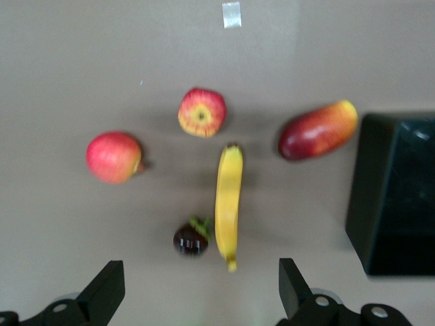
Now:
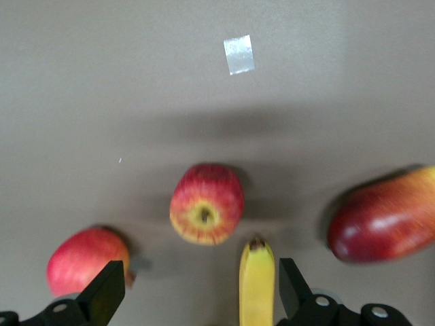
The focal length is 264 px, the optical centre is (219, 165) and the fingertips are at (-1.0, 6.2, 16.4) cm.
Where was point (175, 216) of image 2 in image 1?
[182, 115]
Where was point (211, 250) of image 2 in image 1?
[200, 155]
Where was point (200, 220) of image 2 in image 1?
[198, 118]
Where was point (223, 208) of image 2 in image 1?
[214, 110]
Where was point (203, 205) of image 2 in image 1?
[201, 108]
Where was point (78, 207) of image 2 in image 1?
[106, 116]
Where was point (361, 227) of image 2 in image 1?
[298, 135]
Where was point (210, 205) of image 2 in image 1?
[205, 108]
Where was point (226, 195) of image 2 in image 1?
[216, 103]
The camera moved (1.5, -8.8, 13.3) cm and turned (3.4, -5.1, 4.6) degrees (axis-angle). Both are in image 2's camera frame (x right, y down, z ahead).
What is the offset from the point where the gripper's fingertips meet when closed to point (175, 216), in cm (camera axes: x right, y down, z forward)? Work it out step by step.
Match in image 1: (182, 115)
Lens distortion: small
Corrected for the turn = (182, 115) rotated by (-3.4, 5.1, -4.6) degrees = (203, 134)
Parallax in y = 134 - 216 = -82 px
Pixels from centre = 134 - 165 = -31 px
Depth = (focal length × move down - pixels from centre × move ahead) / parallax = (264 × (-8.8) - (-31) × 13.3) / (-82) = (-2323.2 - (-412.3)) / (-82) = -1910.9 / (-82) = 23.3 cm
Right of the camera = (x - centre x) × depth / focal length = (175 - 219) × 23.3 / 264 = -3.9 cm
Down from the camera = (y - centre y) × depth / focal length = (216 - 165) × 23.3 / 264 = 4.5 cm
From the fingertips = (right, down, depth) - fingertips = (-3.9, 4.5, 23.3) - (-1.0, 6.2, 16.4) = (-2.9, -1.7, 6.9) cm
Between the fingers? no
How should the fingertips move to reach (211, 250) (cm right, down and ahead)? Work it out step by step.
Match in image 1: (200, 155)
Lens distortion: small
Corrected for the turn = (200, 155) rotated by (-3.4, 5.1, -4.6) degrees = (223, 171)
Parallax in y = 171 - 250 = -79 px
Pixels from centre = 171 - 165 = 6 px
Depth = (focal length × move down - pixels from centre × move ahead) / parallax = (264 × (-8.8) - 6 × 13.3) / (-79) = (-2323.2 - 79.8) / (-79) = -2403 / (-79) = 30.4 cm
Right of the camera = (x - centre x) × depth / focal length = (211 - 219) × 30.4 / 264 = -0.9 cm
Down from the camera = (y - centre y) × depth / focal length = (250 - 165) × 30.4 / 264 = 9.8 cm
From the fingertips = (right, down, depth) - fingertips = (-0.9, 9.8, 30.4) - (-1.0, 6.2, 16.4) = (0.1, 3.6, 14.0) cm
Between the fingers? no
